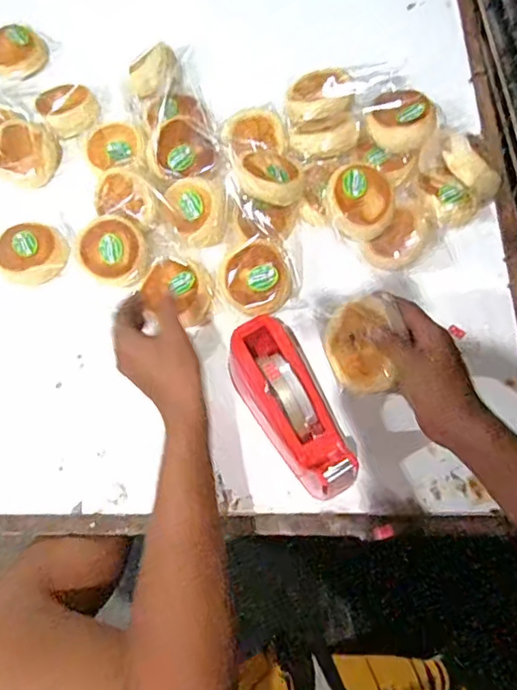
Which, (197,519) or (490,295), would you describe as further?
(490,295)

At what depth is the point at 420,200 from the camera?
69.1 cm

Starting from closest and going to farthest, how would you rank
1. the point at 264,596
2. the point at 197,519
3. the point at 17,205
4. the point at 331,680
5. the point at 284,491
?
the point at 197,519 < the point at 331,680 < the point at 264,596 < the point at 284,491 < the point at 17,205

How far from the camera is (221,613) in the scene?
1.341 feet

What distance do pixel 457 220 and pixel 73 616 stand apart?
0.627 m

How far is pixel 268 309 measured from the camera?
65.4 cm

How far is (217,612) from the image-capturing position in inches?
15.96

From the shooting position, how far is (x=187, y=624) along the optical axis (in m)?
0.391

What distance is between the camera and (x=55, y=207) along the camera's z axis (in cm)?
75.4

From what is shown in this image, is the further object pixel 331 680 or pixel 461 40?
pixel 461 40

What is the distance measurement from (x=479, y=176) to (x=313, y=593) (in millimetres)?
515

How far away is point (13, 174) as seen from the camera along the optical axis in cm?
74.1

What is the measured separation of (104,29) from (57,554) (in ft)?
2.713

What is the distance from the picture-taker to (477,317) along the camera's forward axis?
0.681 meters

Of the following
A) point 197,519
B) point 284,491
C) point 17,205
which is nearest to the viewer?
point 197,519

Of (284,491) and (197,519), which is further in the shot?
(284,491)

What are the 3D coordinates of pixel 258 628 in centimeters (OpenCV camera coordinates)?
(-0.1, 28.3, 55.6)

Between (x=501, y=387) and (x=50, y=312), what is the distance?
0.573m

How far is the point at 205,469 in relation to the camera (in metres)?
0.466

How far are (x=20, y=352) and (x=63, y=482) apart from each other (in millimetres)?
182

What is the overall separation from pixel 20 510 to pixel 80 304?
10.11 inches

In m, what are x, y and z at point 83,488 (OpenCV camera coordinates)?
(-0.203, 0.166, 0.630)

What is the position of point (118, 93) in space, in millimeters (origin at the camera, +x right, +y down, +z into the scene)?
(-213, -383, 797)
